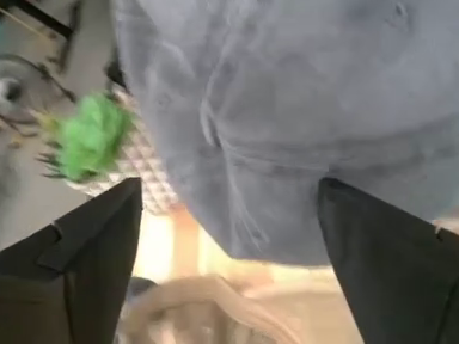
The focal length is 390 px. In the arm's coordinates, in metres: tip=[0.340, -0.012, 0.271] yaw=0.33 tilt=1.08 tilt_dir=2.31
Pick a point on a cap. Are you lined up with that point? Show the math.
Cap: pixel (305, 69)
Where the gripper would land if lowered straight down: (252, 217)
Offset right in the picture ≈ 0.032 m
Offset up in the picture ≈ 0.026 m
Picture right, in the arm's axes = (cos(yaw), sin(yaw)) = (cos(0.33), sin(0.33)) = (0.946, 0.324)
Picture up, in the arm's axes = (-sin(yaw), cos(yaw)) = (-0.324, 0.946)
Move = offset right · picture right + offset up · picture up = 0.032 · (0.946, 0.324) + 0.026 · (-0.324, 0.946) = (0.022, 0.035) m
New position = tip + move = (0.340, -0.012) + (0.022, 0.035) = (0.362, 0.023) m
Distance to move = √(0.022² + 0.035²) = 0.041 m
Lined up (within 0.02 m)? 0.041 ≥ 0.02, so no
